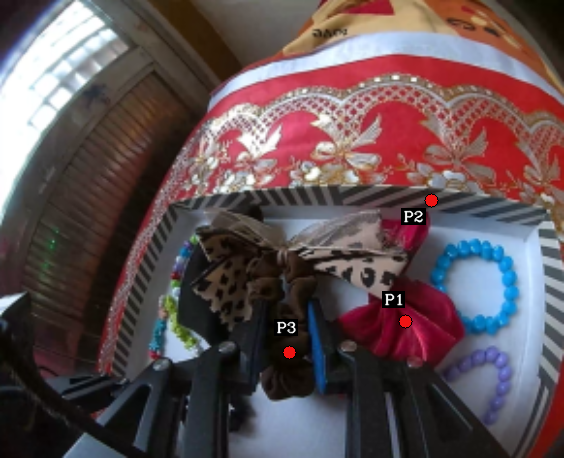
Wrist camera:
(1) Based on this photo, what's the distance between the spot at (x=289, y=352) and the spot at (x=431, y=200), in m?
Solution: Around 0.112 m, point to point.
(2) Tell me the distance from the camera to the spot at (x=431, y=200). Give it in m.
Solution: Roughly 0.100 m from the viewpoint.
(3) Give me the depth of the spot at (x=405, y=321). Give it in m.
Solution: That's 0.089 m.
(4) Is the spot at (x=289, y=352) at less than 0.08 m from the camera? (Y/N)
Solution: N
